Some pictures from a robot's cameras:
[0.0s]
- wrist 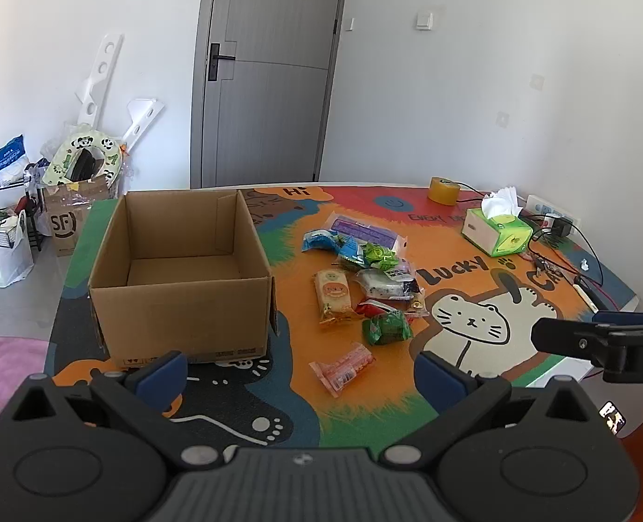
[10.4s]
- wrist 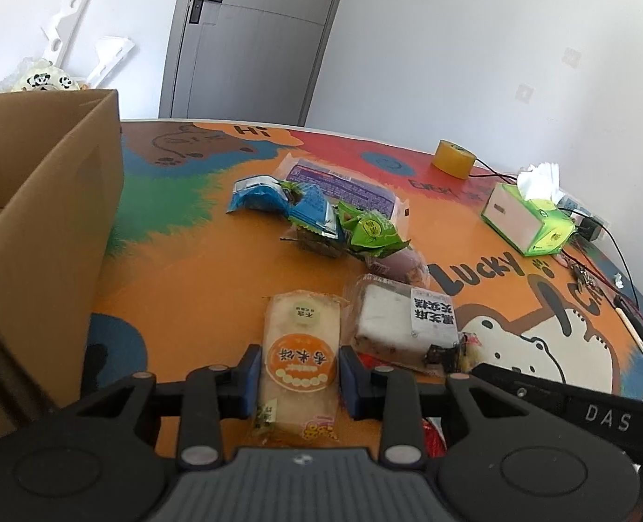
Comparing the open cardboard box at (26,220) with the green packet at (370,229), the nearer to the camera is the open cardboard box.
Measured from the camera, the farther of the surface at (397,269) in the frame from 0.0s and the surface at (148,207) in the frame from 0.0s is the surface at (397,269) in the frame from 0.0s.
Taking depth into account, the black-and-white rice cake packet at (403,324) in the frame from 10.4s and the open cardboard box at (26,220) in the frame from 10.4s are 183 mm apart.
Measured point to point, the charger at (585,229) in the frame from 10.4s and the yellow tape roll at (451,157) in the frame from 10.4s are 350 mm apart.
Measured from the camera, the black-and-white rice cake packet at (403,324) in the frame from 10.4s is 191 mm away.
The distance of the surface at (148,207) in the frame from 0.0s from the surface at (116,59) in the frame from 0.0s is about 1687 mm.
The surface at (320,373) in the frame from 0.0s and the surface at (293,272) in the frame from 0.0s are 186 mm apart.
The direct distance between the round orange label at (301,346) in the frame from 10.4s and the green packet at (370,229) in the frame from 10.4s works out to 106 mm.
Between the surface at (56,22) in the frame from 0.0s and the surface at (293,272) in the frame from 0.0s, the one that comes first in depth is the surface at (293,272) in the frame from 0.0s.
